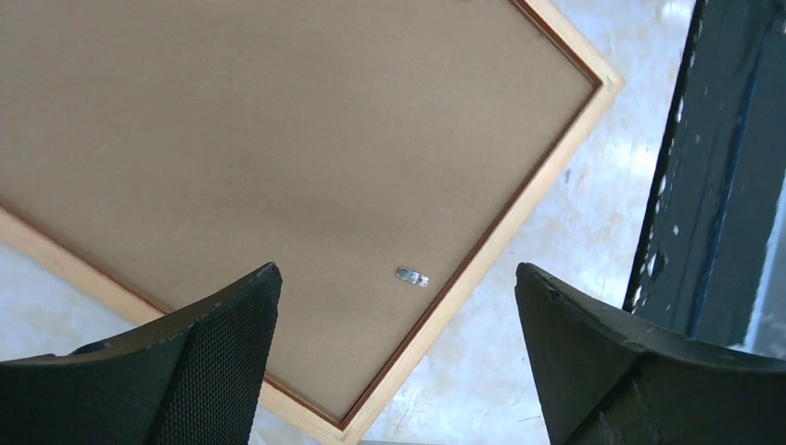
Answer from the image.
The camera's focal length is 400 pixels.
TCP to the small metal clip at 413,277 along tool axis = 2.6 in
